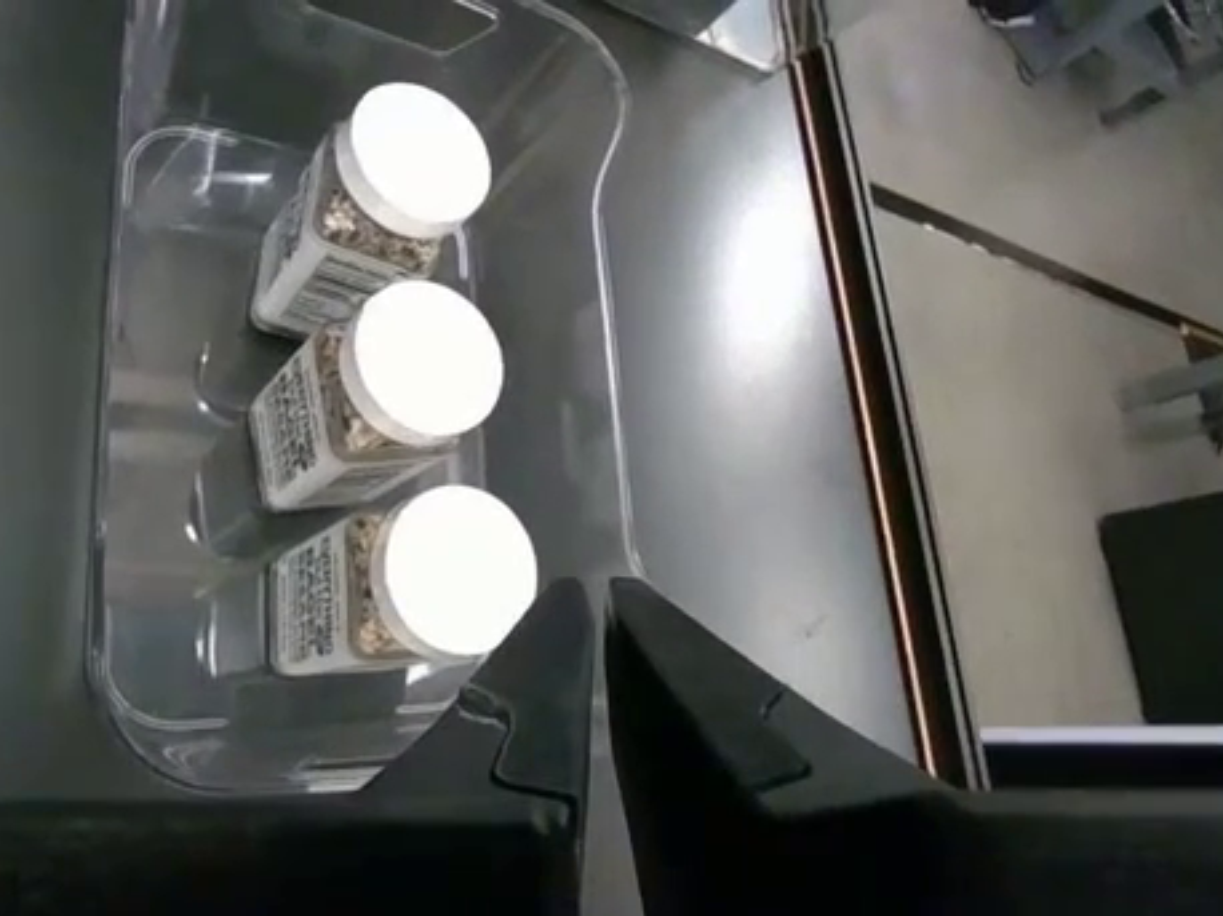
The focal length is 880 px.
Q: Quick check: width of the white-lidded jar at 393,185? No need to be exact. Write numbers in words.
A: five centimetres
Q: From the camera, how far is the white-lidded jar at 393,185? No need to be exact. Write numbers in words.
A: twenty-five centimetres
